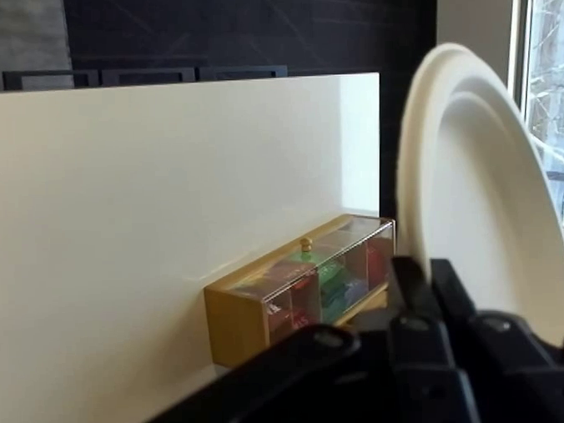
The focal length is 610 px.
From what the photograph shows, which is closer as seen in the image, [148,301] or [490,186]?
[490,186]

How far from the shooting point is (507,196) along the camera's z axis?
27.9 centimetres

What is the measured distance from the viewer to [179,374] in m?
0.76

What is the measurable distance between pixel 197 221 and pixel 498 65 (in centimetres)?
265.9

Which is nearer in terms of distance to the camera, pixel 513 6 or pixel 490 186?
pixel 490 186

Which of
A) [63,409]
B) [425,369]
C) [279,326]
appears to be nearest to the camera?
[425,369]

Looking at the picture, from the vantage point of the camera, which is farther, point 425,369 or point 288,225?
point 288,225

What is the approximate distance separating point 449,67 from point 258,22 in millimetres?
2033

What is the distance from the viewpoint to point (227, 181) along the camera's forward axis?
2.601 ft

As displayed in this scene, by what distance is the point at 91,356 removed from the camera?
65.2 centimetres

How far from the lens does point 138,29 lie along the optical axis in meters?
1.76

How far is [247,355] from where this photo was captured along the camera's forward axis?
774 millimetres

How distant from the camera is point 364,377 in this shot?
0.392ft

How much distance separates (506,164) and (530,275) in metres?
0.06

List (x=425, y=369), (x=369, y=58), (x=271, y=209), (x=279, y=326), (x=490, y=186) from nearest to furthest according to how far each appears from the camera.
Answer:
(x=425, y=369), (x=490, y=186), (x=279, y=326), (x=271, y=209), (x=369, y=58)

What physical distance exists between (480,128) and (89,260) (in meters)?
0.48

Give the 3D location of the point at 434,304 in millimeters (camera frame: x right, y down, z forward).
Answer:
(35, 22, 140)

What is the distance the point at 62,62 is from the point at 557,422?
1.65 metres

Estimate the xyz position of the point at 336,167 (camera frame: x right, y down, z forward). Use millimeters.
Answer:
(91, -72, 1009)

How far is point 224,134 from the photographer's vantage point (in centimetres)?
77.7

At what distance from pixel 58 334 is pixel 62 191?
0.469 ft

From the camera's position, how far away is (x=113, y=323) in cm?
67.2

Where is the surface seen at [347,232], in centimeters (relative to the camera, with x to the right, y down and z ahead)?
(10.5, 3.4, 97.2)
